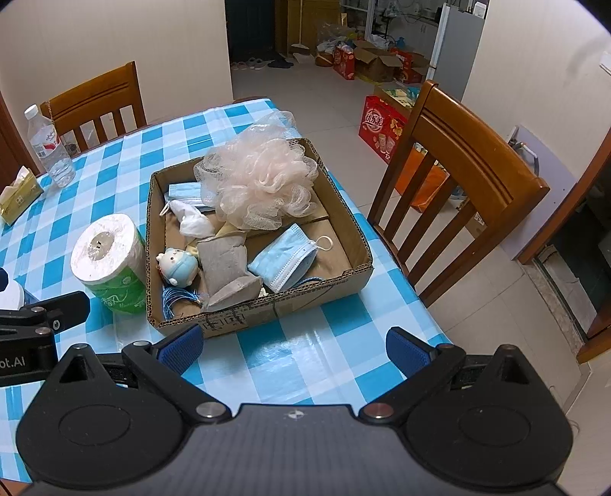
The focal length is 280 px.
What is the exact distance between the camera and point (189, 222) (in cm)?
34.6

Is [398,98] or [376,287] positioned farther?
[398,98]

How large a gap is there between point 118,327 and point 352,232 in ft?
1.114

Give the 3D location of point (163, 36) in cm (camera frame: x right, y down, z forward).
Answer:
(-91.1, -155.4, 132.4)

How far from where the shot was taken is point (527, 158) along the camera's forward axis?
3.305 ft

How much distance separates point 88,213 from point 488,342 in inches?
60.56

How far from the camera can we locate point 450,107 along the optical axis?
1.648 ft

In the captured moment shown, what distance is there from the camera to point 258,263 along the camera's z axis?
348 mm

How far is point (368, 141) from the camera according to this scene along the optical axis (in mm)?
1817

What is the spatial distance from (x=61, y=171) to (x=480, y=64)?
6.239 feet

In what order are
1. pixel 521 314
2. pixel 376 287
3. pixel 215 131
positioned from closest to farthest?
pixel 376 287, pixel 215 131, pixel 521 314

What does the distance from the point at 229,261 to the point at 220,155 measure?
134 mm

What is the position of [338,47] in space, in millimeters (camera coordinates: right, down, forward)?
(470, -2394, 2470)

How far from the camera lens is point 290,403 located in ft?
0.958

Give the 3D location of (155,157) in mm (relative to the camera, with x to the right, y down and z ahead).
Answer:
(-304, -228, 533)

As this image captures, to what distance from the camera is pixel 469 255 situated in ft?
1.682

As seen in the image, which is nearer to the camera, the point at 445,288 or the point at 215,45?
the point at 445,288

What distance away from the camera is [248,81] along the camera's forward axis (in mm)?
2470

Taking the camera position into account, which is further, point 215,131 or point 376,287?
point 215,131

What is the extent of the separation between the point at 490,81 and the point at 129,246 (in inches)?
69.76

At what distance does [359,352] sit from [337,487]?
30.7cm

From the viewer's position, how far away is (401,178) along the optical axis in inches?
60.39

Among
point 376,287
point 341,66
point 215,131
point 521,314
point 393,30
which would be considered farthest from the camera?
point 393,30
